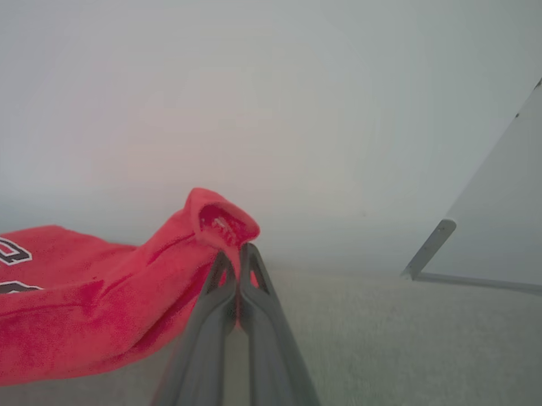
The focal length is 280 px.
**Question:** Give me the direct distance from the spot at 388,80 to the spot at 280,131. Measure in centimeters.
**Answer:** Estimated: 11.2 cm.

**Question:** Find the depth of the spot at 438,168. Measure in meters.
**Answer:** Somewhere near 0.351 m.

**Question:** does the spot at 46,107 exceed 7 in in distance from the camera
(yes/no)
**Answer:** yes

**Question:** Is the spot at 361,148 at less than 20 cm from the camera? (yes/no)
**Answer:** no

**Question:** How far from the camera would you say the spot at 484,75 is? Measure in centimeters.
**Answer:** The camera is 28.2 cm from the spot at 484,75.

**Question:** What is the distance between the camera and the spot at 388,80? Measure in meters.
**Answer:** Estimated at 0.286 m.

